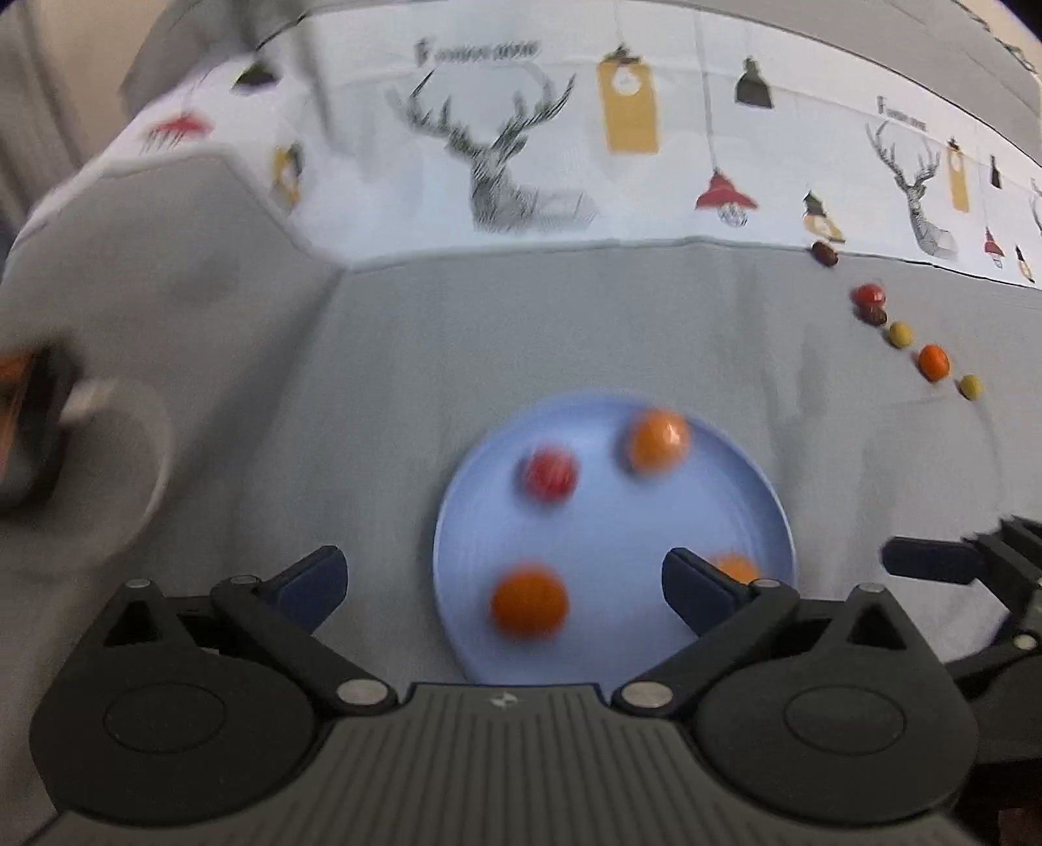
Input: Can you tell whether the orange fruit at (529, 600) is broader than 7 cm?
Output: no
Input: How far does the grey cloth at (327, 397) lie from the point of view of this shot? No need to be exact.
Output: around 31 cm
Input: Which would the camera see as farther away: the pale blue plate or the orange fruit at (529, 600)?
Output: the pale blue plate
